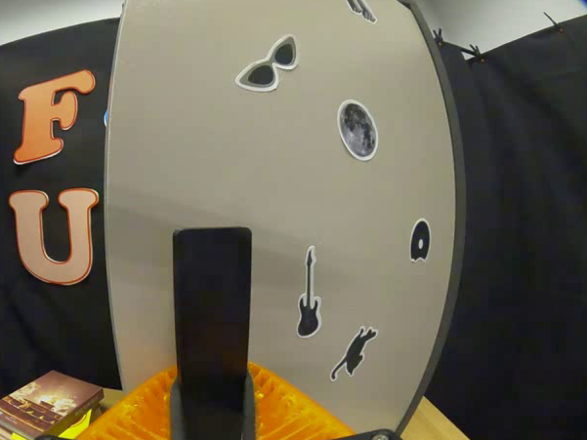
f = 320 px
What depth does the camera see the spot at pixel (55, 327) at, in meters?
The spot at pixel (55, 327) is at a depth of 0.694 meters.

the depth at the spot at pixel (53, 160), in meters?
From the lens, the spot at pixel (53, 160) is about 0.695 meters away.

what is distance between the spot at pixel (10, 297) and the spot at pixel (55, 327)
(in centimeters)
In the real scene, the spot at pixel (10, 297) and the spot at pixel (55, 327) are separated by 20.2 centimeters, point to point.

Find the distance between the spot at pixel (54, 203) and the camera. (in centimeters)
The spot at pixel (54, 203) lies at roughly 69.0 centimeters from the camera.

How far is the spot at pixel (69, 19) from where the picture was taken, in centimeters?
Seen from the camera, the spot at pixel (69, 19) lies at a depth of 74.7 centimeters.

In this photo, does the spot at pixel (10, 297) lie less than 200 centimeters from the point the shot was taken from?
yes

